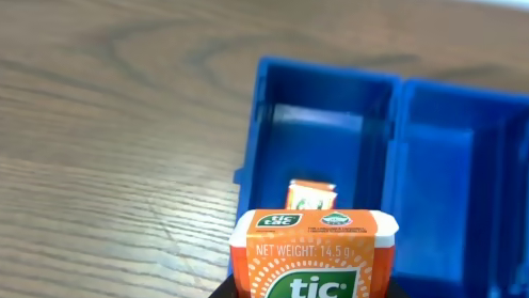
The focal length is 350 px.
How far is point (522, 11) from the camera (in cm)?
33.0
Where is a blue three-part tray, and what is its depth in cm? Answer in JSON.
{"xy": [508, 174], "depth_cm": 25.5}
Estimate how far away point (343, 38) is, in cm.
31.8
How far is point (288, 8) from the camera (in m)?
0.32
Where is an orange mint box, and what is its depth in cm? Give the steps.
Pixel: (310, 254)
Endpoints: (237, 285), (387, 285)
Span in pixels = 387 − 237 = 150 px
Physical span ≈ 3.3 cm
Depth = focal length × physical span / span in pixels = 350 × 3.3 / 150 = 7.7 cm
